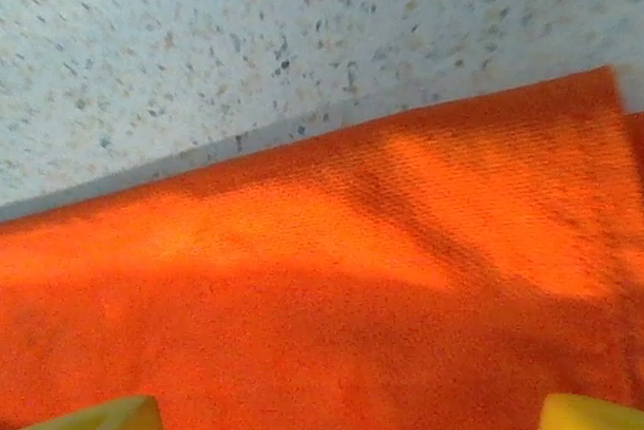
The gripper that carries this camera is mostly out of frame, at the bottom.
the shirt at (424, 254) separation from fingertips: 0.062m
